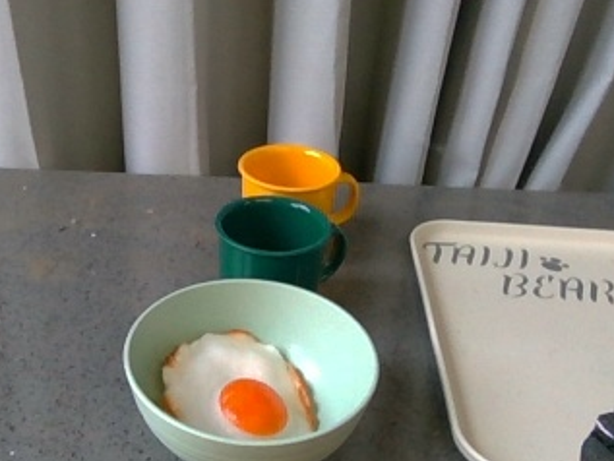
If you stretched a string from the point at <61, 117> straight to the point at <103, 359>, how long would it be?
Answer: 11.7 inches.
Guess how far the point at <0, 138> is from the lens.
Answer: 26.0 inches.
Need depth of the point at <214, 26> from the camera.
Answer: 25.0 inches.
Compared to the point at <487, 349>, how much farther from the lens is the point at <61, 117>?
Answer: 6.8 inches.
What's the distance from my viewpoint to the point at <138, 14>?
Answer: 24.0 inches.
